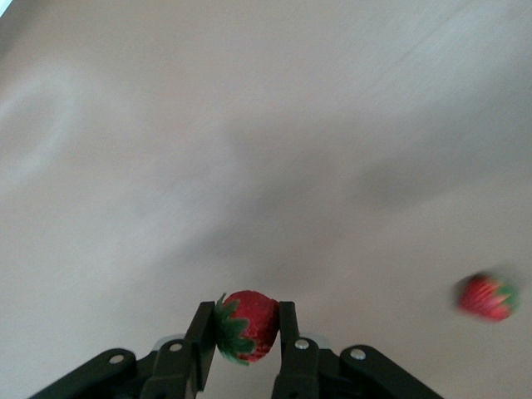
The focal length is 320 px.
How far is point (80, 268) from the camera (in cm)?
34.6
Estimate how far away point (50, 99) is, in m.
0.296
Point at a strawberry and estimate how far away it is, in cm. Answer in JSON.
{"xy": [246, 317], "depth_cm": 14.2}
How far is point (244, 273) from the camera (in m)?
0.302
